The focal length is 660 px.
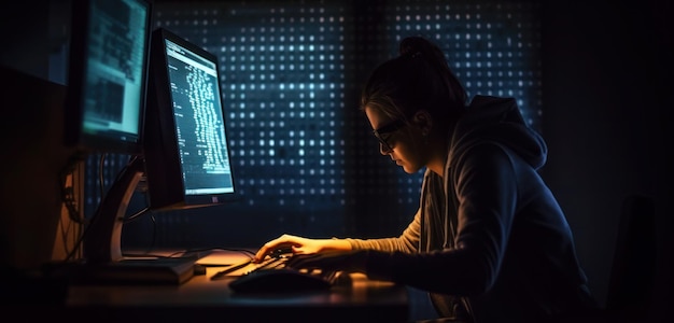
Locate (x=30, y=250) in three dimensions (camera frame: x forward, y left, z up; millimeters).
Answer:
(1428, 667, -193)

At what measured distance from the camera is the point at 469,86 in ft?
9.31

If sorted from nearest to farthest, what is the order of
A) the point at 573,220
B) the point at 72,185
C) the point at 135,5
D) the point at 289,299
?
1. the point at 289,299
2. the point at 135,5
3. the point at 72,185
4. the point at 573,220

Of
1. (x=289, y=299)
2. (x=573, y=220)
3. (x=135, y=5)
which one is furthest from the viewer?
(x=573, y=220)

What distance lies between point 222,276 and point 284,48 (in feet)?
5.43

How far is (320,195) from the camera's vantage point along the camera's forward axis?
286 centimetres

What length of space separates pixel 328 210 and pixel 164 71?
1.49 metres

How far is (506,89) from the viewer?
9.34ft

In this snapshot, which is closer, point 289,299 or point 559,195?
point 289,299

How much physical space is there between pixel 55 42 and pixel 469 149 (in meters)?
2.15

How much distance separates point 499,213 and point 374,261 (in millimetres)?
255

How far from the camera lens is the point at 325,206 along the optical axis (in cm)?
286

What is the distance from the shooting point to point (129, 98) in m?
1.36

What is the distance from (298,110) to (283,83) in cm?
13

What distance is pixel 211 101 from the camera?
1800mm

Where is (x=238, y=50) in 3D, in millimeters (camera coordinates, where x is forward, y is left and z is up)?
(2879, 432, 489)

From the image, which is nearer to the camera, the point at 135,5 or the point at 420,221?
the point at 135,5

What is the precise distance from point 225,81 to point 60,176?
143 centimetres

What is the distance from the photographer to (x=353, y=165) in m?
2.85

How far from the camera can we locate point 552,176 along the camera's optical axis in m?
2.86

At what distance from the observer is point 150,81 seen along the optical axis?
1508mm

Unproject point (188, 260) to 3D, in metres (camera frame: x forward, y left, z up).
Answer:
(1.46, 0.33, -0.22)

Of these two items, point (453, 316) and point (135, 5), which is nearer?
point (135, 5)
